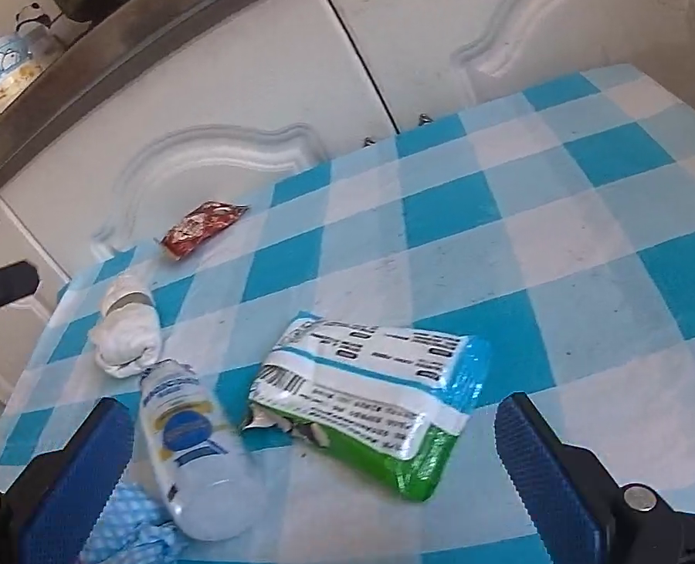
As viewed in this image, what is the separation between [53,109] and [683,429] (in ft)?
1.58

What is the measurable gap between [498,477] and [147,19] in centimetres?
37.4

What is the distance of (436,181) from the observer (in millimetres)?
306

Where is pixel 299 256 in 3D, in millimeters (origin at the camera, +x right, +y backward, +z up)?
(-32, -313, 17)

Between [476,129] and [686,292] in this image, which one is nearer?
[686,292]

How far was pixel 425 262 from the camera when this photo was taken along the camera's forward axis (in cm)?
25.5

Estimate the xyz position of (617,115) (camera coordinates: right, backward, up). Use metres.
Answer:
(0.185, -0.272, 0.111)

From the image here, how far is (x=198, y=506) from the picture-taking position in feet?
0.51

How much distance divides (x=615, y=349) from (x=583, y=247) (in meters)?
0.06

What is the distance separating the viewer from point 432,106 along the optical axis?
1.266ft

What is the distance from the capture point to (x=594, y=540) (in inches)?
2.50

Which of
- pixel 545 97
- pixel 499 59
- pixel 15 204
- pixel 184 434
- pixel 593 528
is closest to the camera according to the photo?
pixel 593 528

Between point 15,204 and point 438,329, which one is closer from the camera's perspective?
point 438,329

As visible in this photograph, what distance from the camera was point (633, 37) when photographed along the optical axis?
1.082ft

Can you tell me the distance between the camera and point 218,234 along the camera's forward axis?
1.297 ft

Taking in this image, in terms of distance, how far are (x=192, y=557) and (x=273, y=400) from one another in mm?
82

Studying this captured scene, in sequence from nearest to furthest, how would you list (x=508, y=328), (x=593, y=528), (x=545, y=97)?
(x=593, y=528)
(x=508, y=328)
(x=545, y=97)

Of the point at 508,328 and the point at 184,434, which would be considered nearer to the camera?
the point at 184,434

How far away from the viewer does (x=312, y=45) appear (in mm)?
351

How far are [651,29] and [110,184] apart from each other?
544 mm

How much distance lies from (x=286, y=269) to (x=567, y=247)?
0.17m

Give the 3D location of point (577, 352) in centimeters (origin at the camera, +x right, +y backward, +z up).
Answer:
(9.2, -17.4, -2.9)

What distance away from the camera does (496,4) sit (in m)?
0.32
